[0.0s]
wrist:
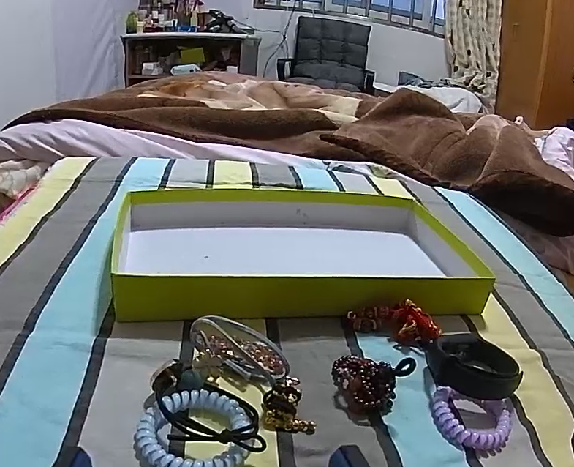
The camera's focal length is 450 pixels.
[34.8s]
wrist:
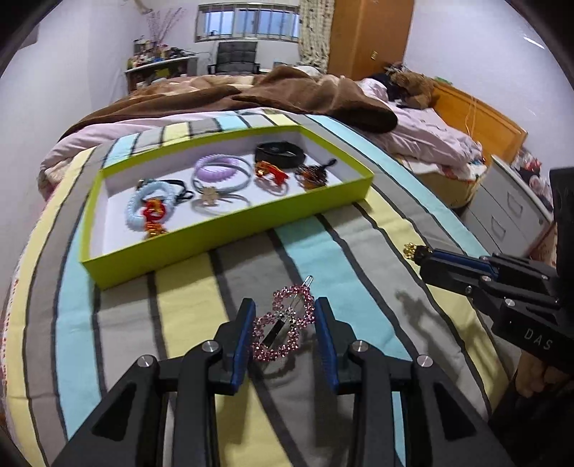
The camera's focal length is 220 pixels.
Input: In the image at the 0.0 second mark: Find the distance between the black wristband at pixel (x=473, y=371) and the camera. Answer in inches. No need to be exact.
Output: 9
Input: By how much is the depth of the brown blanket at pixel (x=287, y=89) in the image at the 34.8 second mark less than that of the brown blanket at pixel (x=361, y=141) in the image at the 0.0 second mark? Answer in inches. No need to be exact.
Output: 9
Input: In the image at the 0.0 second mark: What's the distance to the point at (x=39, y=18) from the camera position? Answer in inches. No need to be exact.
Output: 62
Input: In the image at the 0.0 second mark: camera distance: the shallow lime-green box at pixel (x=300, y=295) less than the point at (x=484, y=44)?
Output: yes
